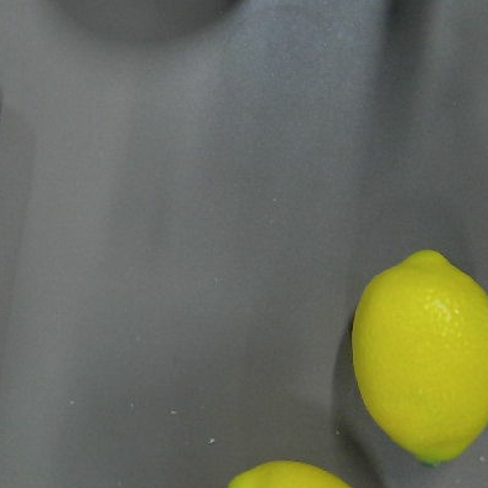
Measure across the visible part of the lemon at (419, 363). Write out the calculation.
Real size ≈ 7.2 cm
Edge pixels: (371, 412), (487, 296)
Size in pixels = √((487 - 371)² + (412 - 296)²) = 164 px
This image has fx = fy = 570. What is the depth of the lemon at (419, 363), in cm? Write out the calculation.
Depth = focal length × real size / size in pixels = 570 × 7.2 / 164 = 25.0 cm
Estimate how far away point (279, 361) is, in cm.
30.2
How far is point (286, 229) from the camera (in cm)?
31.2
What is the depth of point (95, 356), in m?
0.313
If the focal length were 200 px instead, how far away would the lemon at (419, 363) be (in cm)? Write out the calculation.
Depth = focal length × real size / size in pixels = 200 × 7.2 / 164 = 8.8 cm
